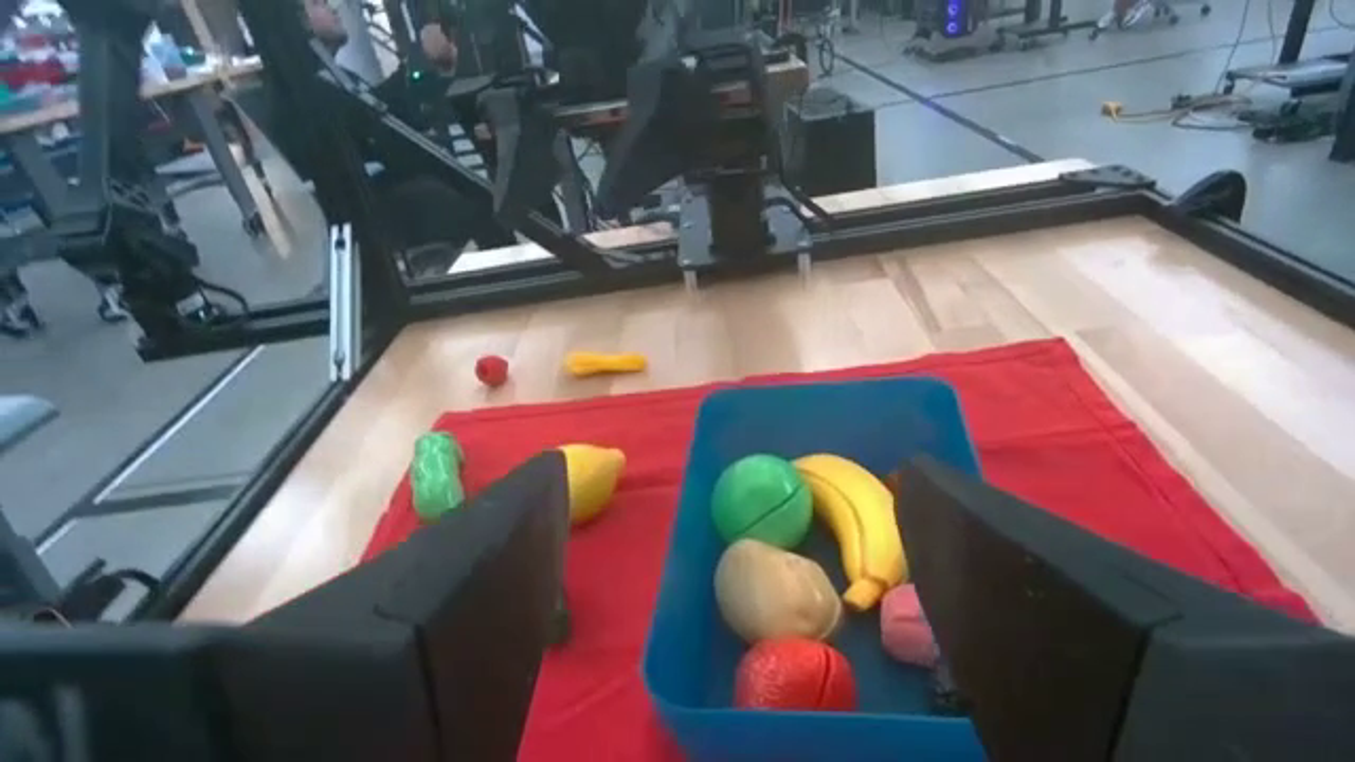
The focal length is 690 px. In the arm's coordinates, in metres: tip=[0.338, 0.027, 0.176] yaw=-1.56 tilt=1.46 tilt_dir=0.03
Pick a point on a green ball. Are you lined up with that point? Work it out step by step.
Green ball: pixel (759, 500)
Going straight down, the gripper lands: below the picture
Gap right in the picture ≈ 0.005 m
Gap up in the picture ≈ 0.169 m
Picture right, in the arm's axes = (cos(yaw), sin(yaw)) = (cos(-1.56), sin(-1.56)) = (0.011, -1.000)
Picture up, in the arm's axes = (-sin(yaw), cos(yaw)) = (1.000, 0.011)
Move = gap right × picture right + gap up × picture up = 0.005 × (0.011, -1.000) + 0.169 × (1.000, 0.011) = (0.169, -0.003) m
Target = tip + move = (0.338, 0.027) + (0.169, -0.003) = (0.507, 0.024) m
Distance to move = √(0.169² + (-0.003)²) = 0.169 m
Lined up (within 0.02 m)? 0.169 ≥ 0.02, so no
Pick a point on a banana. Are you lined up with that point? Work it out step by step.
Banana: pixel (854, 498)
Going straight down, the gripper lands: below the picture
Gap right in the picture ≈ 0.050 m
Gap up in the picture ≈ 0.172 m
Picture right, in the arm's axes = (cos(yaw), sin(yaw)) = (cos(-1.56), sin(-1.56)) = (0.011, -1.000)
Picture up, in the arm's axes = (-sin(yaw), cos(yaw)) = (1.000, 0.011)
Move = gap right × picture right + gap up × picture up = 0.050 × (0.011, -1.000) + 0.172 × (1.000, 0.011) = (0.173, -0.048) m
Target = tip + move = (0.338, 0.027) + (0.173, -0.048) = (0.511, -0.021) m
Distance to move = √(0.173² + (-0.048)²) = 0.180 m
Lined up (within 0.02 m)? 0.180 ≥ 0.02, so no
